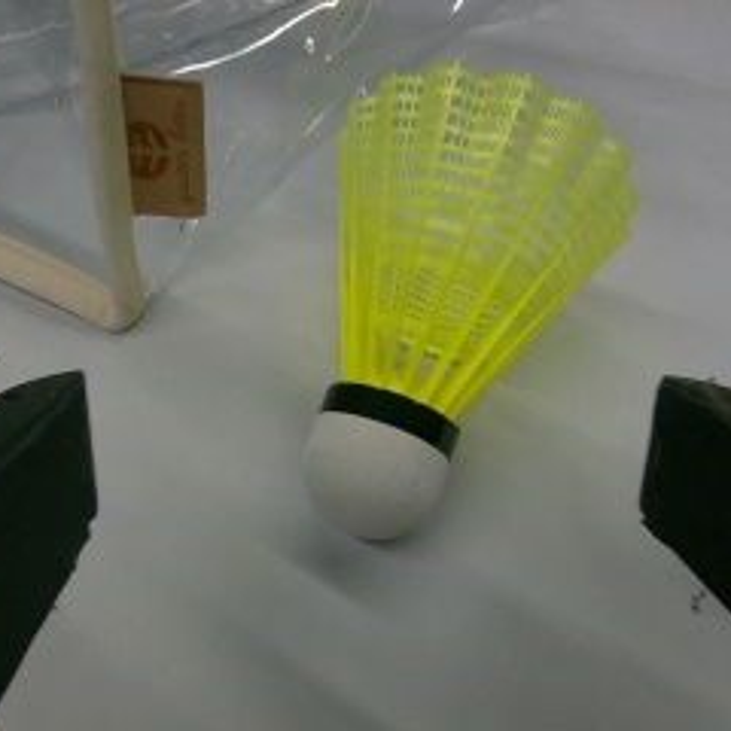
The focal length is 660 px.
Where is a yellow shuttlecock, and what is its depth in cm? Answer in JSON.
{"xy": [488, 190], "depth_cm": 11.6}
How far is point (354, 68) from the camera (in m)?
0.23
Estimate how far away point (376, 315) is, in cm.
12.3
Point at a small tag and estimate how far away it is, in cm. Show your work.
Pixel: (159, 98)
Edge pixels: (162, 81), (168, 215)
Size in pixels = √((168 − 162)² + (215 − 81)²) = 134 px
Real size ≈ 3.0 cm
Depth = focal length × real size / size in pixels = 660 × 3.0 / 134 = 14.8 cm
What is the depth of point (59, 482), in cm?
7.9
